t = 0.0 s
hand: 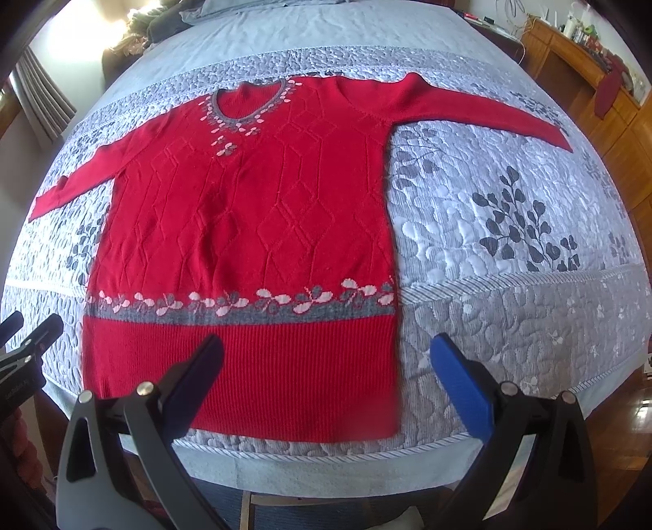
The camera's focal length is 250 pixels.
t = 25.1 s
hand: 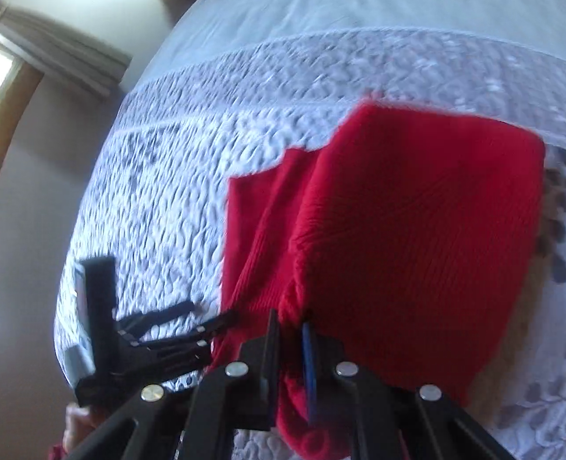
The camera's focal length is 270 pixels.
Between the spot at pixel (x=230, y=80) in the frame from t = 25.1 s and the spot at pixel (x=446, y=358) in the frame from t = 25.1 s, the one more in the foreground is the spot at pixel (x=446, y=358) in the frame from t = 25.1 s.
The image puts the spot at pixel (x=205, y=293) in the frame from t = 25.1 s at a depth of 31 centimetres.
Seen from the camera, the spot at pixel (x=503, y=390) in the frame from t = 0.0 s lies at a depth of 6 centimetres.
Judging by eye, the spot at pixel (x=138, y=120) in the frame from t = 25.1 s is 53 centimetres from the camera.
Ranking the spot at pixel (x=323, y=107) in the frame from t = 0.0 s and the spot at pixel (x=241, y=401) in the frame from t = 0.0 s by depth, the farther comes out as the spot at pixel (x=323, y=107) in the frame from t = 0.0 s.
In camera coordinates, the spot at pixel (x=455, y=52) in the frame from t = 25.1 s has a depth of 24 centimetres.
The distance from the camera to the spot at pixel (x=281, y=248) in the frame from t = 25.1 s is 27 centimetres.
